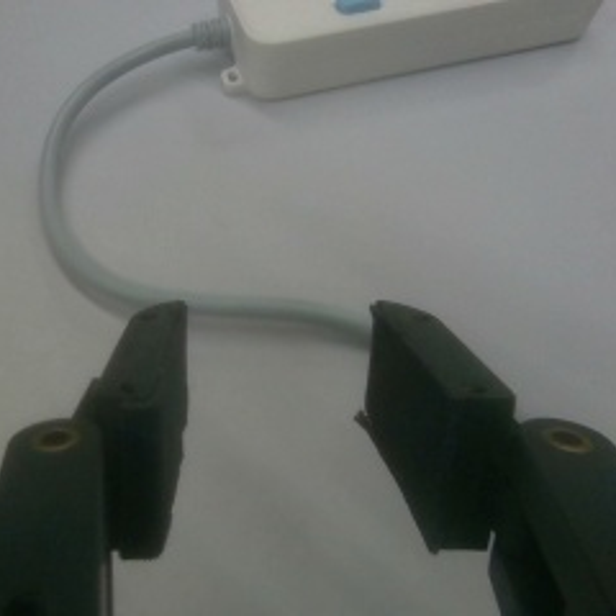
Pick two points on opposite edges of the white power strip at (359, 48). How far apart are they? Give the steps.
Actual size ≈ 14.0 cm
Opposite edges: (232, 48), (532, 48)
Size in the image = 532 − 232 = 300 px
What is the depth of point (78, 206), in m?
0.219
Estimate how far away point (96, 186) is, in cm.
22.5
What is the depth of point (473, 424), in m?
0.071
